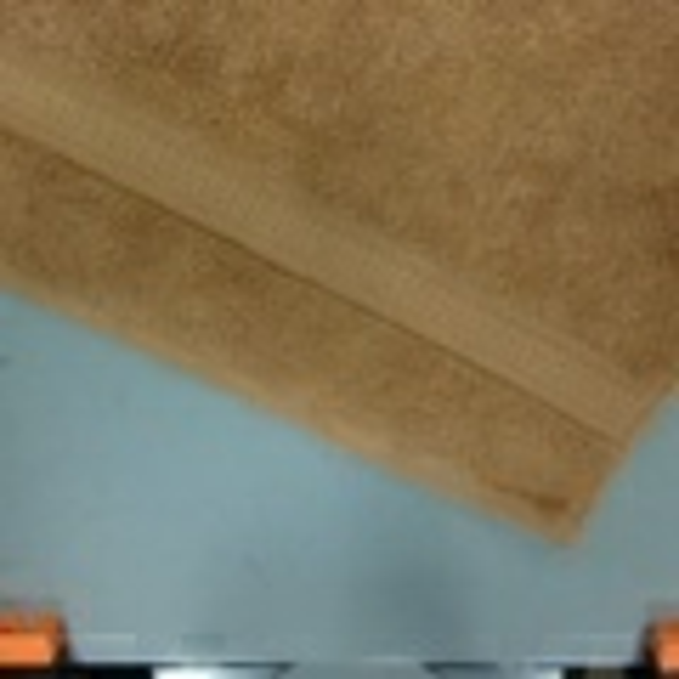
The picture puts the towel seen at 342,212 at a depth of 307 mm.
The straight-line distance between the surface at 523,246 and the towel seen at 342,212 is 67 mm.
Between the surface at 121,574 and the surface at 189,455, the distance is 66 mm.
The scene depth at the surface at 608,551 is 367 mm.
From where the picture was taken, the surface at 19,534 is about 367 mm away.
Looking through the camera, the surface at 189,455 is about 354 mm away.
From the camera's viewpoint, the closer of the surface at 523,246 and the surface at 234,642 is the surface at 523,246.
The surface at 613,42 and the surface at 234,642 sit about 288 mm from each other.
